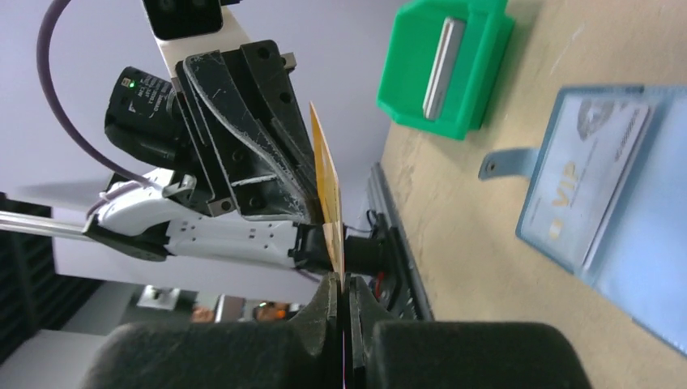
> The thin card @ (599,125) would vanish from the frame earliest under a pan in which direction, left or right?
Left
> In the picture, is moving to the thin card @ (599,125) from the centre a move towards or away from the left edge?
Away from
